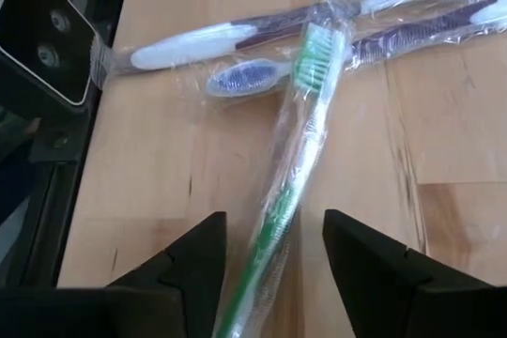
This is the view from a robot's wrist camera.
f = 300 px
In the tool frame, where vertically is the green-bristled toothbrush @ <292, 167> compared with the gripper's line of pointing in millimeters? Leave out the unit. Use signs: + is up. 16
What's the along-axis gap between the gripper tips and the green-bristled toothbrush @ <292, 167> in millimeters? Leave out the unit. 10
Exercise: find the lateral displacement from the fingertips to the green-bristled toothbrush @ <292, 167>. In millimeters, please. Leave out the unit. Positive means right. 5
